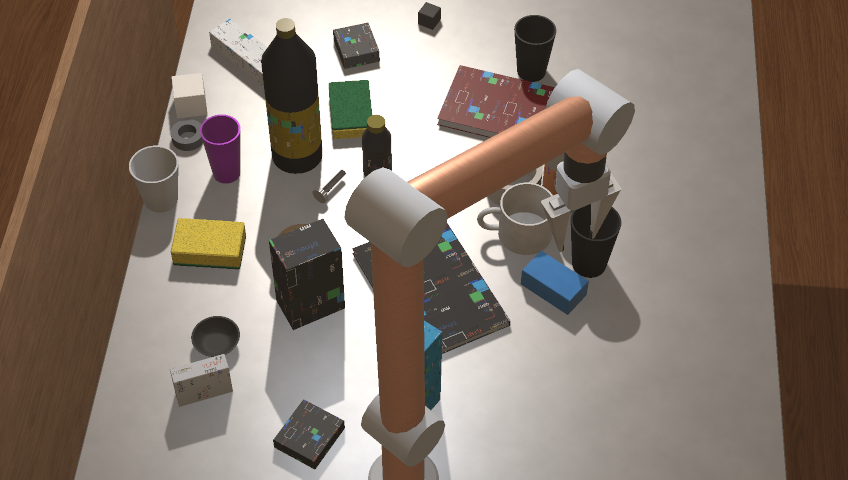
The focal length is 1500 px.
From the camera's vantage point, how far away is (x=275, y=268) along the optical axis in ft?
7.583

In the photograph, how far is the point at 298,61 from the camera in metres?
2.374

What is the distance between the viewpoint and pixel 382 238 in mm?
1648

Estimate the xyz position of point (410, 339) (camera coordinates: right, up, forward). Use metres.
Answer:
(-0.017, -0.122, 1.833)

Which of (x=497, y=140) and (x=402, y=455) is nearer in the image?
(x=497, y=140)

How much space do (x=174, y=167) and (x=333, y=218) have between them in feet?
0.909

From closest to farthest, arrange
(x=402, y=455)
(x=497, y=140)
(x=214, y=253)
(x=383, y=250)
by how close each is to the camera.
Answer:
(x=383, y=250) < (x=497, y=140) < (x=402, y=455) < (x=214, y=253)

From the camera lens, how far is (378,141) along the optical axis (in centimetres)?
248.2

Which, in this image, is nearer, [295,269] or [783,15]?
[295,269]

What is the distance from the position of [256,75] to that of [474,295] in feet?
2.000

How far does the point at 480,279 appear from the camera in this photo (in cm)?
241.6

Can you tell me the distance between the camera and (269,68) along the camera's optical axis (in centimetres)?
238.4

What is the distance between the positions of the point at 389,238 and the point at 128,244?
1.474 meters

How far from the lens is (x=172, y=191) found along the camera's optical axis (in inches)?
97.63

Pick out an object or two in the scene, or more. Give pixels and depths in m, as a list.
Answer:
- cup (156, 177): 2.526 m
- box (356, 45): 2.713 m

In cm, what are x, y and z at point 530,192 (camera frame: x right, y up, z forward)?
(17.6, 7.8, 247.0)

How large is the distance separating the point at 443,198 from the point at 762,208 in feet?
3.283

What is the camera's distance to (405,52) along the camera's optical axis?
2743 millimetres
